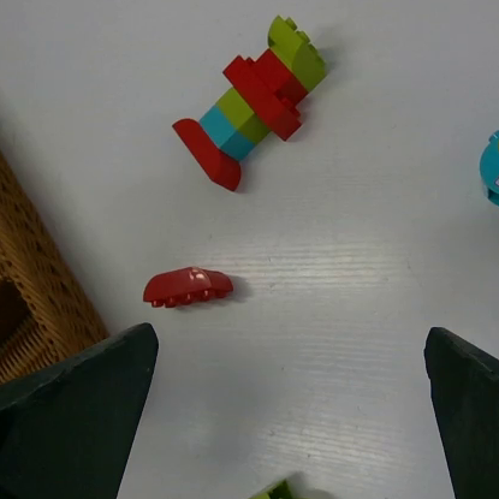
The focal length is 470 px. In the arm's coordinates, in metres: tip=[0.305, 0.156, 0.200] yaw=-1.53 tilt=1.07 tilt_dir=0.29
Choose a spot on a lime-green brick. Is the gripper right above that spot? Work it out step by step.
Lime-green brick: pixel (238, 112)
Spot straight below the gripper: (409, 342)
Offset right in the picture ≈ -0.112 m
Offset up in the picture ≈ 0.167 m
Picture right, in the arm's axes = (cos(yaw), sin(yaw)) = (cos(-1.53), sin(-1.53)) = (0.041, -0.999)
Picture up, in the arm's axes = (-sin(yaw), cos(yaw)) = (0.999, 0.041)
Move = offset right * picture right + offset up * picture up = -0.112 * (0.041, -0.999) + 0.167 * (0.999, 0.041) = (0.162, 0.119) m
Goal = tip + move = (0.305, 0.156) + (0.162, 0.119) = (0.467, 0.275) m
Length of the move = sqrt(0.162^2 + 0.119^2) = 0.201 m
Lined up (within 0.02 m)? 0.201 >= 0.02, so no
